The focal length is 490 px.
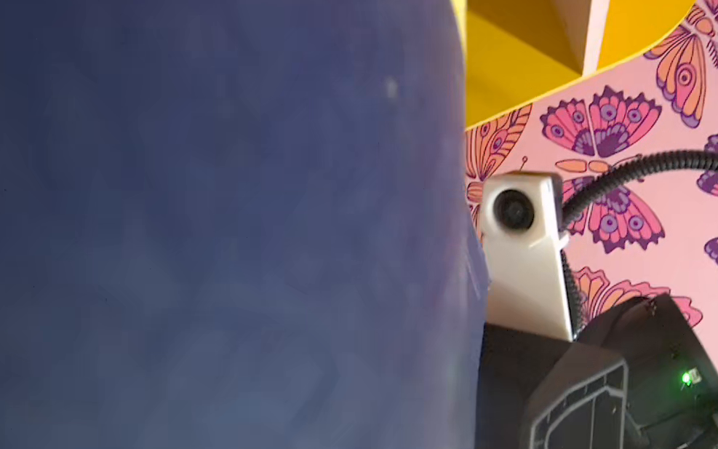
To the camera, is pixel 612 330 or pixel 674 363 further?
pixel 612 330

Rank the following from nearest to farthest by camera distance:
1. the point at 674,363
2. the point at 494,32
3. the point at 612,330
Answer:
the point at 674,363, the point at 612,330, the point at 494,32

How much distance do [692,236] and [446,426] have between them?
73.5cm

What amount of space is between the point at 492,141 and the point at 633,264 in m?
0.270

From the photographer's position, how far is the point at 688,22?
0.671 metres

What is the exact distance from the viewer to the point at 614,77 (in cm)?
71.2

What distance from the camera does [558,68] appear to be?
1.360 feet

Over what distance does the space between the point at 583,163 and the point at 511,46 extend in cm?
36.2

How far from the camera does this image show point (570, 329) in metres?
0.251

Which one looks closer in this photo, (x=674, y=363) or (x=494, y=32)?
(x=674, y=363)

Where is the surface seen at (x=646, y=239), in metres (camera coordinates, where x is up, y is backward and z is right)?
(-0.019, -0.685, 0.415)

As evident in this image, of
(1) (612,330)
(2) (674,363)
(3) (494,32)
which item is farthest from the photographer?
(3) (494,32)

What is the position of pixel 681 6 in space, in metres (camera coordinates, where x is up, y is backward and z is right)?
(0.172, -0.375, 0.274)

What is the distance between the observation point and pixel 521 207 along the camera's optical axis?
24.5 centimetres

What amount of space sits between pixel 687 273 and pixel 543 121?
28.6 cm

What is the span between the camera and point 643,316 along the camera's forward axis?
28.5 centimetres

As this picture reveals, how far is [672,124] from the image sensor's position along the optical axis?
0.677 metres

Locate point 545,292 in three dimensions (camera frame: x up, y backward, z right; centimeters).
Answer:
(-3.1, -24.7, 9.5)

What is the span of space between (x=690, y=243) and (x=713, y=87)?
21.6cm

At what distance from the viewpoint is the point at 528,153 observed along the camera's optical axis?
758mm

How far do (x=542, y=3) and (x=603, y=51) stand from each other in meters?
0.070

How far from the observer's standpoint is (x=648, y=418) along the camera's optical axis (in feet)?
0.902
